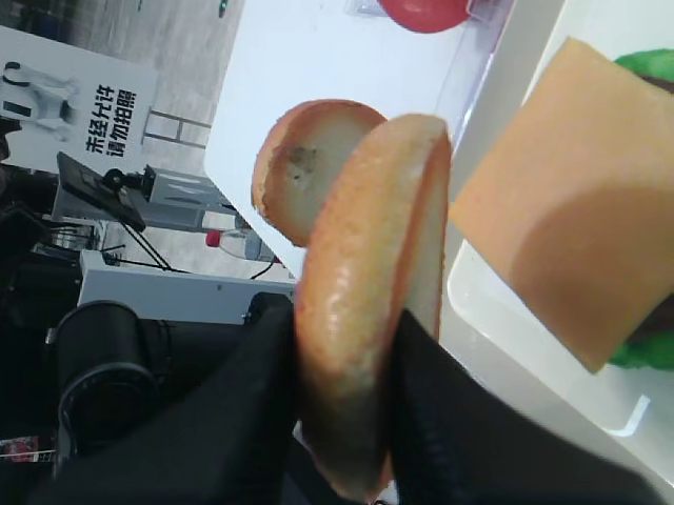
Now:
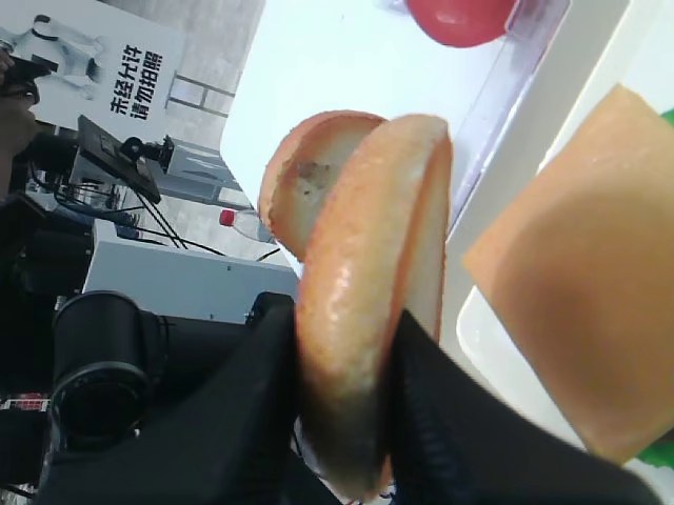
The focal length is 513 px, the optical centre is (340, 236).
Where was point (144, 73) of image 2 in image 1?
[118, 111]
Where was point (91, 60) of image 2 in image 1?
[64, 102]
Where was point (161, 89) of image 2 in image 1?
[136, 126]
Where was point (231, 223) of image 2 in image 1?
[217, 244]
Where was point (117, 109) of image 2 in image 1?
[93, 149]
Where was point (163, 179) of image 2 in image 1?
[146, 208]
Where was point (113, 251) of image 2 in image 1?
[102, 278]
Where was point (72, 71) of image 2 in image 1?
[45, 114]
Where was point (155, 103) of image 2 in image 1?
[131, 140]
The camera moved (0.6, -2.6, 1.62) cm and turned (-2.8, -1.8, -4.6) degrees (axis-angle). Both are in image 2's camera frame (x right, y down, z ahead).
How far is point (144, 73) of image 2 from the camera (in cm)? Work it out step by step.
Same point in image 1: (118, 111)
Lens distortion: small
Without the rotation = (118, 111) rotated by (2.8, 1.8, 4.6) degrees = (146, 69)
Shift in y = 69 - 73 = -4 px, too small to triangulate
Depth by eye ≈ 284.7 cm
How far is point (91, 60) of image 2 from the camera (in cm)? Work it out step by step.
Same point in image 1: (64, 102)
Lens distortion: small
Without the rotation = (64, 102) rotated by (2.8, 1.8, 4.6) degrees = (93, 56)
Shift in y = 56 - 60 = -4 px, too small to triangulate
Depth by eye ≈ 270.2 cm
